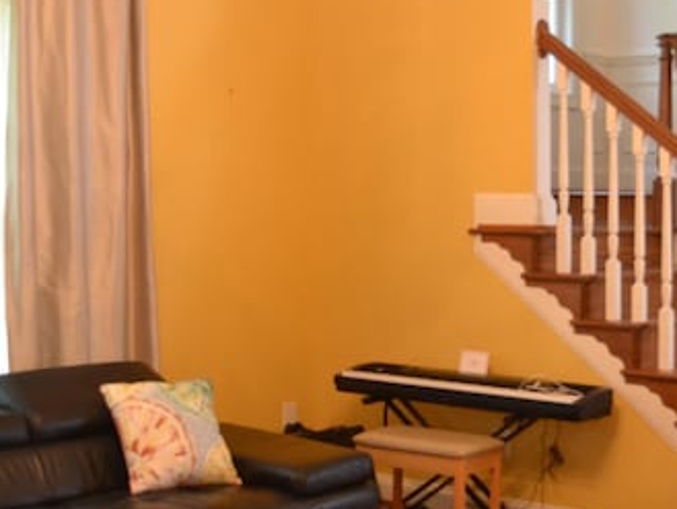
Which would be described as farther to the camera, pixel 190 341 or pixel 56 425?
pixel 190 341

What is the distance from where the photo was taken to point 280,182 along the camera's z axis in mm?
5862

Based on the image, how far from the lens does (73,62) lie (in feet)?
15.9

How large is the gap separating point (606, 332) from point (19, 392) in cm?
227

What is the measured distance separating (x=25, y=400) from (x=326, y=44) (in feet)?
7.84

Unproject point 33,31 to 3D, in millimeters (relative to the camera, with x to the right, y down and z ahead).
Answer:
(-1151, -840, 4721)

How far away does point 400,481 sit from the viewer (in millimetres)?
5158

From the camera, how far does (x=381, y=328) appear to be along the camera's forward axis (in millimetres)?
5788

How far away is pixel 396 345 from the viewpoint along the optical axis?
226 inches

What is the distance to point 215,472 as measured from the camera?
435 cm

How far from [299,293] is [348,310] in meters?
0.26

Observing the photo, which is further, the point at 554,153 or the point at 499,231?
the point at 554,153

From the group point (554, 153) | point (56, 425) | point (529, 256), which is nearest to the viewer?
point (56, 425)

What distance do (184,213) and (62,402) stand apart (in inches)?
50.9

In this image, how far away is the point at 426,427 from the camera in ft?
18.0

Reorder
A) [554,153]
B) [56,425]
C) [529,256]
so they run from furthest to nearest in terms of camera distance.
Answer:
[554,153] → [529,256] → [56,425]

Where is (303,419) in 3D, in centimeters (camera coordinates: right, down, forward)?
(-17, 79, 602)

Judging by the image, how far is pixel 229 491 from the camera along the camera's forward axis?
4.25m

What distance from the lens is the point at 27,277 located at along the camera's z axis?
4722mm

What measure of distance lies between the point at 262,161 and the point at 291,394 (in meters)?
1.11

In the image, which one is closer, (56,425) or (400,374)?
(56,425)

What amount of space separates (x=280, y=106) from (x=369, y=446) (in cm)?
173

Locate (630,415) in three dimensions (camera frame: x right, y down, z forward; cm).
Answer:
(115, 63, 495)
